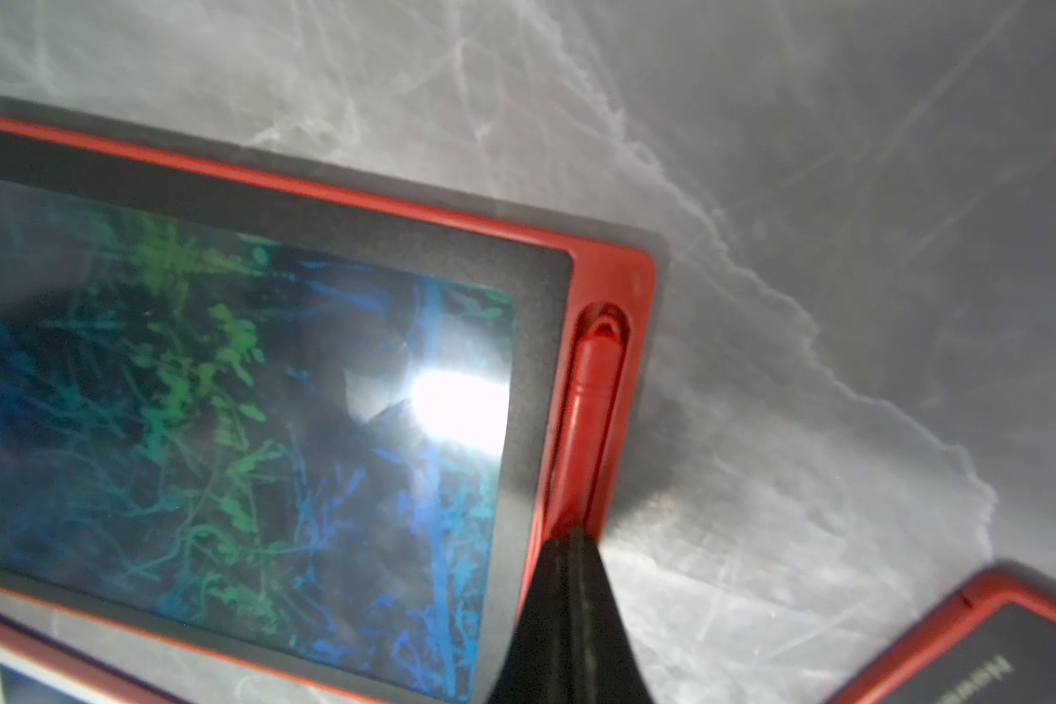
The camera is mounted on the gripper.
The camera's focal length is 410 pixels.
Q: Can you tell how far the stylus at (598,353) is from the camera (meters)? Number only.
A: 0.077
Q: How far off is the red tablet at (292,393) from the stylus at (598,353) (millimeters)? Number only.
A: 69
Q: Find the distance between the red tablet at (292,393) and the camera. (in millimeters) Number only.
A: 93
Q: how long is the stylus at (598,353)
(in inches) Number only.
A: 1.8
